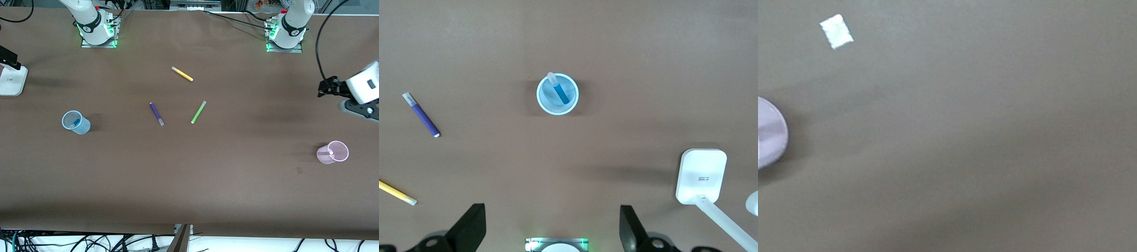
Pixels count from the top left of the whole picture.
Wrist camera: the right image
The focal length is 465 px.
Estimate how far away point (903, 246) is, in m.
0.566
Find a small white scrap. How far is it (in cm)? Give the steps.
Position in the image: (836, 33)
Edge pixels: (830, 17), (843, 45)
Size in the image = √((843 - 830)² + (45 - 17)²) = 31 px
Physical size ≈ 3.2 cm
Distance = focal length · physical size / size in the image = 465 · 3.2 / 31 = 48.0 cm
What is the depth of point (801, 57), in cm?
50.1
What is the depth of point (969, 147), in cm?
54.0
